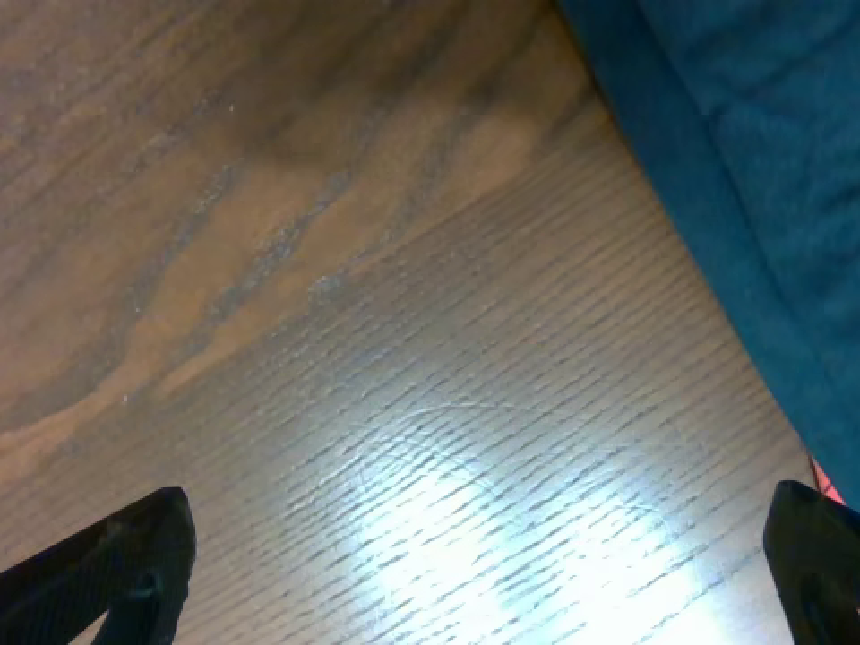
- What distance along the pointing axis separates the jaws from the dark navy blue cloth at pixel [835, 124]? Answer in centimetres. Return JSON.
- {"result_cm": 10}
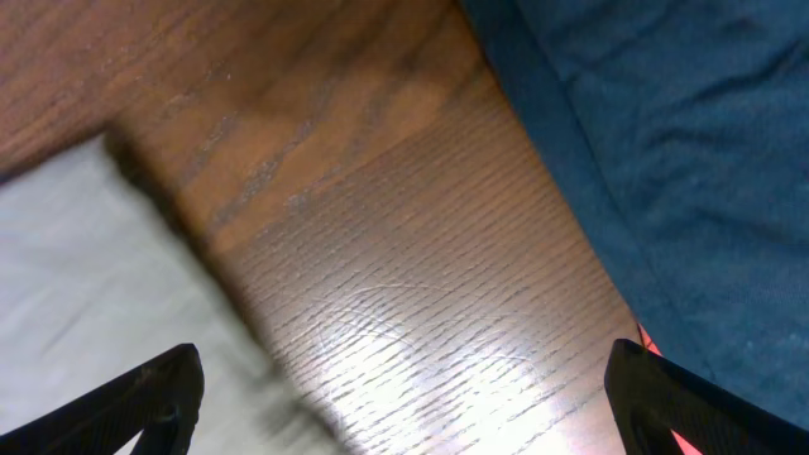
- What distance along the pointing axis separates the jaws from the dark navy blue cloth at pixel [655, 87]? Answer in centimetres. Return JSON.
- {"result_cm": 10}
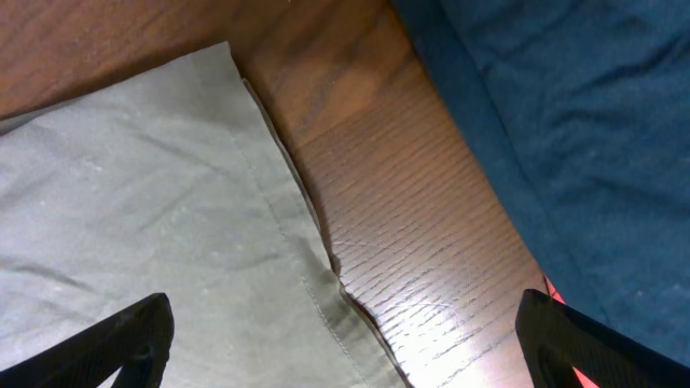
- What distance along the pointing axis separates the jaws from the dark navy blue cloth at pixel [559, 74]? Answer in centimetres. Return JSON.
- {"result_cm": 10}
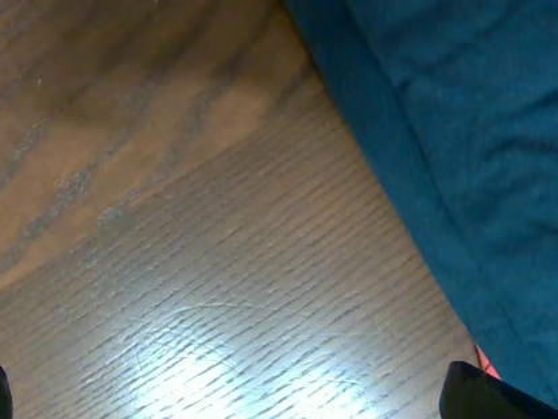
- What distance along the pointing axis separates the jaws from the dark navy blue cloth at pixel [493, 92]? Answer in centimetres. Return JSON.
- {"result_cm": 10}
